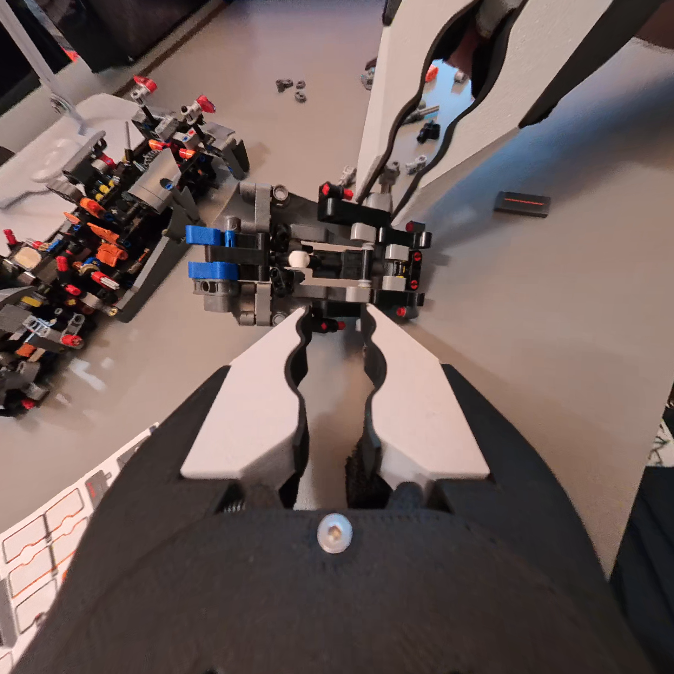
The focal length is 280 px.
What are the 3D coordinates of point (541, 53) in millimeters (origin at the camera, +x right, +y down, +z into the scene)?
(77, -107, 106)

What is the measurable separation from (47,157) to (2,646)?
41.3cm

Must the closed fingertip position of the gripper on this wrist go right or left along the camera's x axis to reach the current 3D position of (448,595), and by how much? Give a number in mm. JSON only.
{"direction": "right", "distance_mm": 17}

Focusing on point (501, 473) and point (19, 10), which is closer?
point (501, 473)

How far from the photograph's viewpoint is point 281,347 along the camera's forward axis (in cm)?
10.2

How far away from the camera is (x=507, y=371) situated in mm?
156

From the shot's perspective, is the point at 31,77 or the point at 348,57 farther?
the point at 31,77

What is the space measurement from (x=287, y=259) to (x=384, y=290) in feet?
0.180

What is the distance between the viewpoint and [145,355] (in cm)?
20.1

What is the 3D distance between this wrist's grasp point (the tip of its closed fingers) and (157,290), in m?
0.159

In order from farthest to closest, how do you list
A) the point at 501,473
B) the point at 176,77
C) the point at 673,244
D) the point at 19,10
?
1. the point at 19,10
2. the point at 176,77
3. the point at 673,244
4. the point at 501,473

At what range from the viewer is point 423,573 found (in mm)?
45

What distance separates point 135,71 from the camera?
1.228ft

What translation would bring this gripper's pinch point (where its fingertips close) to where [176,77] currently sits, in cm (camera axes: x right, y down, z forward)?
(-19.8, -30.5, 19.8)

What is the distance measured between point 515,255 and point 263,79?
0.332m

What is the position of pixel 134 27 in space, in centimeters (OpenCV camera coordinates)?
(-26.3, -40.3, 36.8)

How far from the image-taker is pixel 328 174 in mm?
240

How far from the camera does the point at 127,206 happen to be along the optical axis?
0.714 feet

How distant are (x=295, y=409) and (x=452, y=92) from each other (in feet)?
1.031

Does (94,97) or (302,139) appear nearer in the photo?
(302,139)

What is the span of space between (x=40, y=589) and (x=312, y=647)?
218 millimetres

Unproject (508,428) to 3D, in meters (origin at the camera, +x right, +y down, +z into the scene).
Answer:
(0.044, 0.023, 0.072)

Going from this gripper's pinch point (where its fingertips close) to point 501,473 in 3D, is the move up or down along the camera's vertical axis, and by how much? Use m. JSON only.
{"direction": "down", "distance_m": 0.046}

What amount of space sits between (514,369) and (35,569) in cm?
28.9

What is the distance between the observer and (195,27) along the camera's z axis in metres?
0.393

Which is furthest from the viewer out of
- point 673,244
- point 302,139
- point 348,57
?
point 348,57

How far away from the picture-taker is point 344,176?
0.225 m
